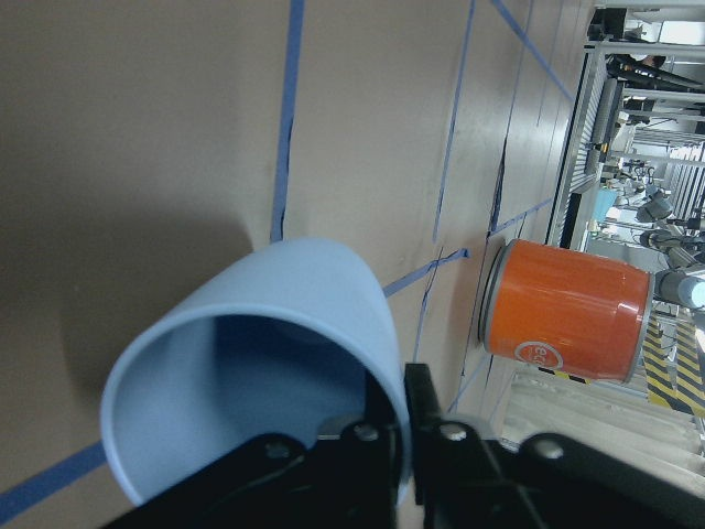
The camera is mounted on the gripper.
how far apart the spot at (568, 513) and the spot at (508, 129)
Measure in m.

0.619 m

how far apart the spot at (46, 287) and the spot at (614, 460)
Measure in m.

0.146 m

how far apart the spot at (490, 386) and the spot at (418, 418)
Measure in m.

0.855 m

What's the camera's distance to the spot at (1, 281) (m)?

0.129 m

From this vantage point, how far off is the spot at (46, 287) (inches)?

5.5 in

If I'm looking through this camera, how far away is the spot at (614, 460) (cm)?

10.1 cm

